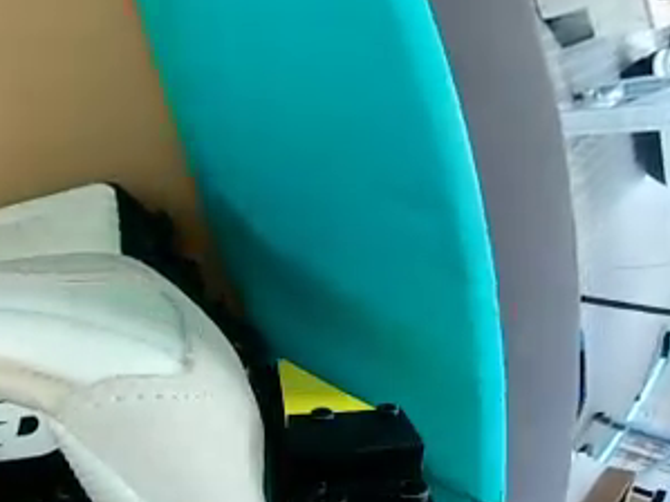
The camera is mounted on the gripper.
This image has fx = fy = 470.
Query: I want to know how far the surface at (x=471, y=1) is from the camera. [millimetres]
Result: 286 millimetres
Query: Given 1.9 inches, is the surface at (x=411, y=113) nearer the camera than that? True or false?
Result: false
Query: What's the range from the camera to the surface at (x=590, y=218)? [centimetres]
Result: 204.5 centimetres
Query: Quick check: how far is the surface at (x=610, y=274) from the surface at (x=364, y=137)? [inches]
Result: 105.8 inches
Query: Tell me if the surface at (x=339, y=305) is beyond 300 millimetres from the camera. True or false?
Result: false
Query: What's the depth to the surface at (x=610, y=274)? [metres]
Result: 2.295 metres
